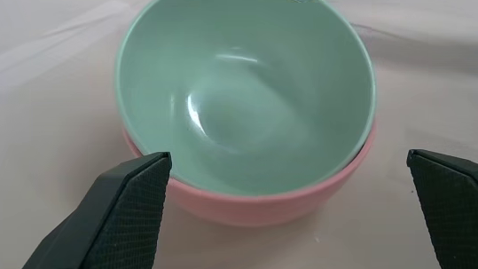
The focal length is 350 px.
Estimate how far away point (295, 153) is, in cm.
20.9
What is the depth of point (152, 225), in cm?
8.6
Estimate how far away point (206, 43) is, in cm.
21.8
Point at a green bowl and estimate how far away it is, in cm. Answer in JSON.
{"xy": [245, 77], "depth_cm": 23.0}
